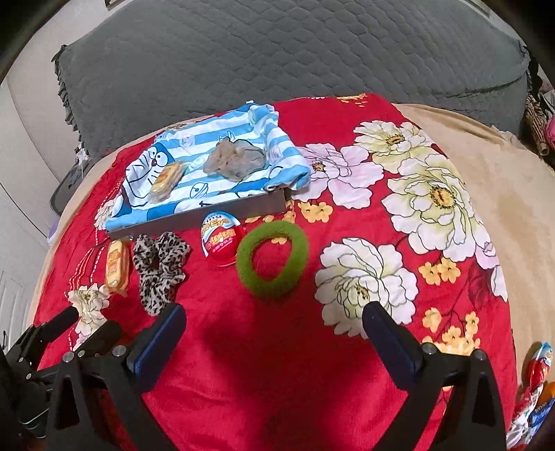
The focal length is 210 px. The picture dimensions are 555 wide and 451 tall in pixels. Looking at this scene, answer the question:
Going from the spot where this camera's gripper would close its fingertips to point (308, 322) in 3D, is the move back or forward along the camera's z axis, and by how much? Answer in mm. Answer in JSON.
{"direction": "forward", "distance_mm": 57}

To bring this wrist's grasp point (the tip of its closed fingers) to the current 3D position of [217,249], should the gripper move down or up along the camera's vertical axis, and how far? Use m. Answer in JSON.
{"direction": "up", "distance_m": 0.029}

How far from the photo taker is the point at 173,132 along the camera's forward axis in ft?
1.284

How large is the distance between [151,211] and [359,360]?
30.9cm

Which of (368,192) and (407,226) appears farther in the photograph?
(368,192)

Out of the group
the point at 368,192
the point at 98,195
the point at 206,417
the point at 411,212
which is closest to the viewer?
the point at 206,417

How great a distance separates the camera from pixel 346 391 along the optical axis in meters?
0.143

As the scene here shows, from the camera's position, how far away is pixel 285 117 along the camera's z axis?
1.367 ft

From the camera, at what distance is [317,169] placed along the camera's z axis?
0.293 m

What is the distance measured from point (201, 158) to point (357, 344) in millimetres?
394

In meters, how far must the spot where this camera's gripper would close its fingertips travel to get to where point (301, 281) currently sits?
0.083

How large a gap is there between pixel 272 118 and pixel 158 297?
32.3 cm

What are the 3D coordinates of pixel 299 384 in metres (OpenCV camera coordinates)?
(0.020, 0.125, 0.155)

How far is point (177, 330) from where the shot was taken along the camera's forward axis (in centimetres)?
9.5

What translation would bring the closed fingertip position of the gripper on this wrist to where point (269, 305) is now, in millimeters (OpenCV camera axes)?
(-8, 25, 74)

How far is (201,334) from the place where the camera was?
0.642 feet

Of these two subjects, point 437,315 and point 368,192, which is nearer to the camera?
point 437,315

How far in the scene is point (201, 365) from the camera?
177 mm

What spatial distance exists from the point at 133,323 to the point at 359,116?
1.714 feet

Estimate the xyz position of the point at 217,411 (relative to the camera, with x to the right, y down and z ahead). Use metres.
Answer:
(-0.056, 0.159, 0.147)

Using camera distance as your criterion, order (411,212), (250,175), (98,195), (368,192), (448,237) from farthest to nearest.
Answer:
(98,195) → (250,175) → (368,192) → (411,212) → (448,237)

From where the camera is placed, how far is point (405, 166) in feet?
0.859

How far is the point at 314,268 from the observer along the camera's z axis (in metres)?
0.214

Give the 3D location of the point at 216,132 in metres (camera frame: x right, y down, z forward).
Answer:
(-0.123, -0.226, 0.383)

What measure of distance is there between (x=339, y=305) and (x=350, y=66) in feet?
2.130

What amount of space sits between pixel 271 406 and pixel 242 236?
17.8cm

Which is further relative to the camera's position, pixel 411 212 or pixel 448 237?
pixel 411 212
